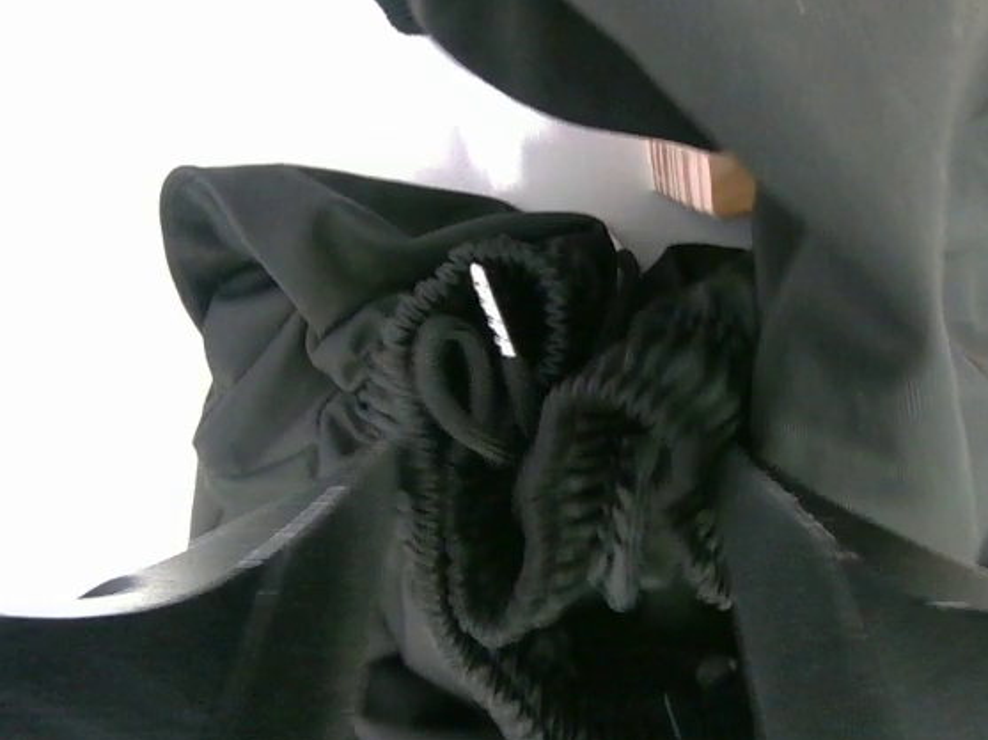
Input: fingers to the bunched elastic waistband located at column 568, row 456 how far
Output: It's 23 mm.
